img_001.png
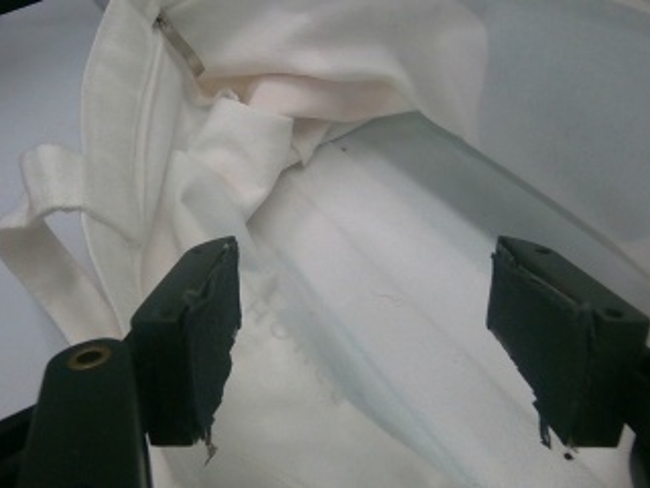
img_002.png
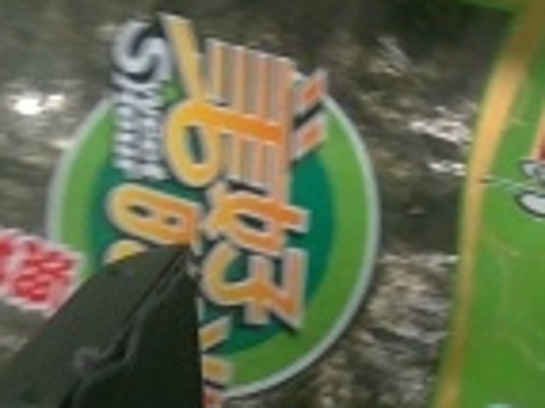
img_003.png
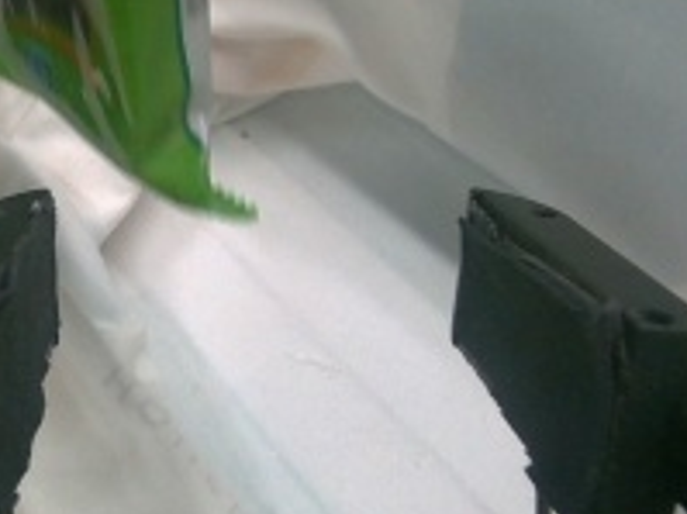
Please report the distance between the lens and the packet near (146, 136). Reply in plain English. It's roughly 11.4 cm from the lens.
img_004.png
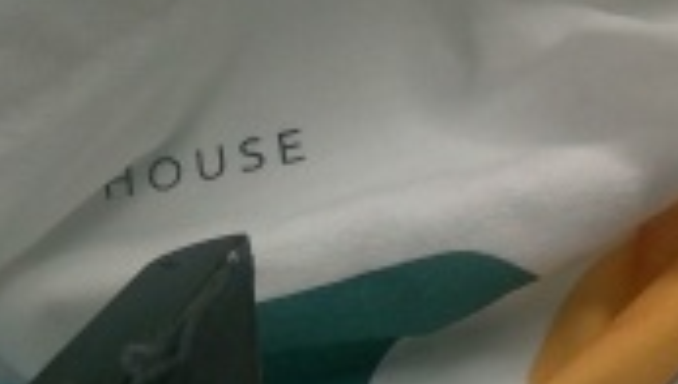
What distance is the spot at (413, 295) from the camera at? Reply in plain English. 19.2 cm, roughly.
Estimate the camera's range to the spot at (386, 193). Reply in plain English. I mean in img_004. About 19.5 cm.
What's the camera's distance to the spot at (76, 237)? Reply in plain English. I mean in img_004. Its depth is about 22.2 cm.
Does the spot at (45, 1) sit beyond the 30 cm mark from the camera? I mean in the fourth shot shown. no
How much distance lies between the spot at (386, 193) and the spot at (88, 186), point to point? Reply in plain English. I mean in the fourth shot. That's roughly 7.2 cm.
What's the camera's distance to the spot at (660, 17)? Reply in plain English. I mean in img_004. Maybe 18.0 cm.
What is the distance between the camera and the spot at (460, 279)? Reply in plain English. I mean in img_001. Maybe 20.6 cm.
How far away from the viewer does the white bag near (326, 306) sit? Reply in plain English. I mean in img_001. Roughly 20.7 cm from the viewpoint.
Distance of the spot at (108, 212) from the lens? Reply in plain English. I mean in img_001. About 15.3 cm from the camera.
